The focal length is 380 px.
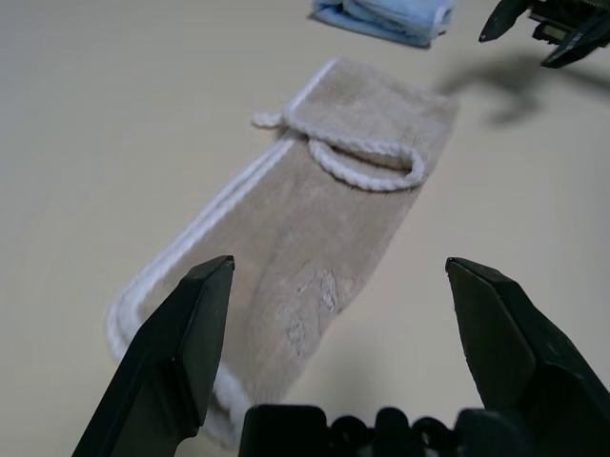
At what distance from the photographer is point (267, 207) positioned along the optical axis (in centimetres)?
23.1

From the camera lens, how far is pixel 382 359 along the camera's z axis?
0.200 m

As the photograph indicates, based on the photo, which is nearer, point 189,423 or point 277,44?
point 189,423

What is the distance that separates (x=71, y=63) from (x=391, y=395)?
15.63 inches

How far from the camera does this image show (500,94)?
354mm

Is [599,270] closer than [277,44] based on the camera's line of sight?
Yes

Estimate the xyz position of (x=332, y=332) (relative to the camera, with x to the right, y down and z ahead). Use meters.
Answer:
(0.015, 0.055, 0.207)

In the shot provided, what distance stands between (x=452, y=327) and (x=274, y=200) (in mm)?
129

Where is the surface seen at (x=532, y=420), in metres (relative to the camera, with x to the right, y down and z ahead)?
(0.045, 0.037, 0.074)

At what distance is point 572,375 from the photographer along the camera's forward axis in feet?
0.218

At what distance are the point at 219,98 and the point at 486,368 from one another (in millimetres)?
304

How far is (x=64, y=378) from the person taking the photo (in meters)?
0.184

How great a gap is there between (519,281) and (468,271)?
16.2 centimetres

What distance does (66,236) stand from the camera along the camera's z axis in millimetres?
238

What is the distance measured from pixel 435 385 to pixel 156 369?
16.3 centimetres

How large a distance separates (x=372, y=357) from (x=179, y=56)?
0.334 meters

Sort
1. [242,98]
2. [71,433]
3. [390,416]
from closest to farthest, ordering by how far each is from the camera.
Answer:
[390,416] < [71,433] < [242,98]

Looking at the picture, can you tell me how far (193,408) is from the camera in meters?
0.079

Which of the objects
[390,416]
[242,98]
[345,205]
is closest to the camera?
[390,416]

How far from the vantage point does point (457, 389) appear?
0.191 m

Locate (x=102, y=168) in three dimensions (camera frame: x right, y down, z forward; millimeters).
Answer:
(-147, -46, 271)

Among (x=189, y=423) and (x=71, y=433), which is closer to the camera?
(x=189, y=423)

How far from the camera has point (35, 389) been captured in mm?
180
